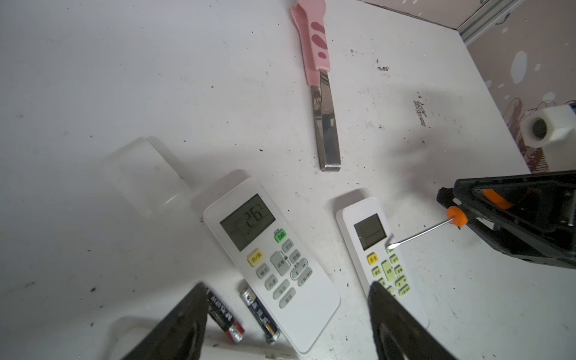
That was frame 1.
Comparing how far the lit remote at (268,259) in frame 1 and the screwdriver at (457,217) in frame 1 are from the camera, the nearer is the lit remote.
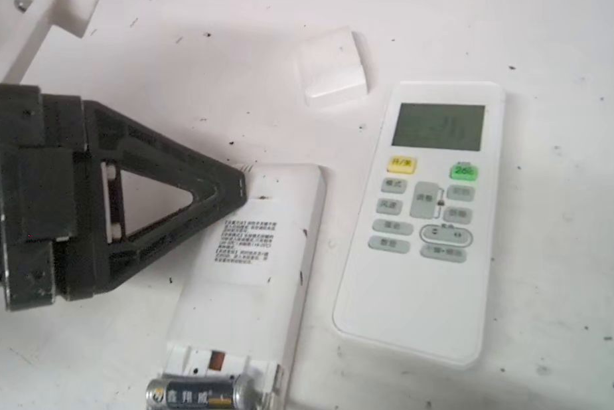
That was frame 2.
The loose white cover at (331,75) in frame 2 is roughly 1.5 in across.
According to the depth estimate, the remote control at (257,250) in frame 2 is 7.7 in from the camera.
